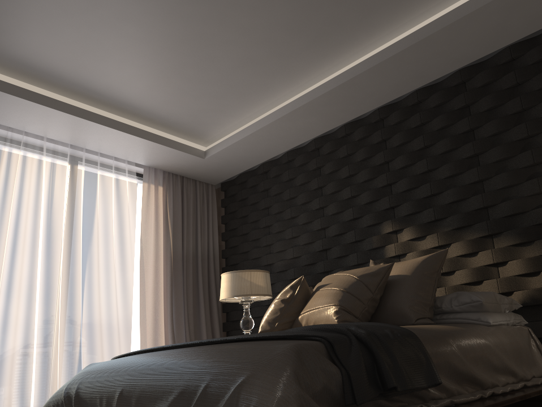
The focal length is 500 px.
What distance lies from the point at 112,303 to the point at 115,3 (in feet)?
8.87

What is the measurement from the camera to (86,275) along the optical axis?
4.71 meters

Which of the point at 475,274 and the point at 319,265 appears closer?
the point at 475,274

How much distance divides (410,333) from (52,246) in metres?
3.40

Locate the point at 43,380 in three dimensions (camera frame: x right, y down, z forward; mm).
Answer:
(-1790, 1398, 4234)

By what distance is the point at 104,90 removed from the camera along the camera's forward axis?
4.23 meters

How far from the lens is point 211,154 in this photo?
5.16 m

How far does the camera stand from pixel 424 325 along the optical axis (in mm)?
2634

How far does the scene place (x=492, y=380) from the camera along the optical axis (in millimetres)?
2344

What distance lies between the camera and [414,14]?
130 inches

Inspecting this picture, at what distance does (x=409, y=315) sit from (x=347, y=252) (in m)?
1.46

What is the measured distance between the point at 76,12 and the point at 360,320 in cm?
260

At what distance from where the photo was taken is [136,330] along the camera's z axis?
4.92 metres

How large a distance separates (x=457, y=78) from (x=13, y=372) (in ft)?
13.3

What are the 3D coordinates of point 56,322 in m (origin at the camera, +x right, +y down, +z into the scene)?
(-1.74, 0.97, 4.34)

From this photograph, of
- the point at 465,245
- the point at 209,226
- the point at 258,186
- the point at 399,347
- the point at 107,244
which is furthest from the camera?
the point at 209,226

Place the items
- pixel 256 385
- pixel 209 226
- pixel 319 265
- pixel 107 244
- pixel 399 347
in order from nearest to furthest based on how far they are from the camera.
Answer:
pixel 256 385 → pixel 399 347 → pixel 319 265 → pixel 107 244 → pixel 209 226

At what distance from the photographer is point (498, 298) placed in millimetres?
2974

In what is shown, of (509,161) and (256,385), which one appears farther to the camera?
(509,161)

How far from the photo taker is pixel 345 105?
4183 millimetres

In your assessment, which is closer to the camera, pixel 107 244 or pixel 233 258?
pixel 107 244

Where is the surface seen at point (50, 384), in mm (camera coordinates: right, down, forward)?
(-1726, 1425, 4212)

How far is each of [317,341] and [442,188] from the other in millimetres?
2200
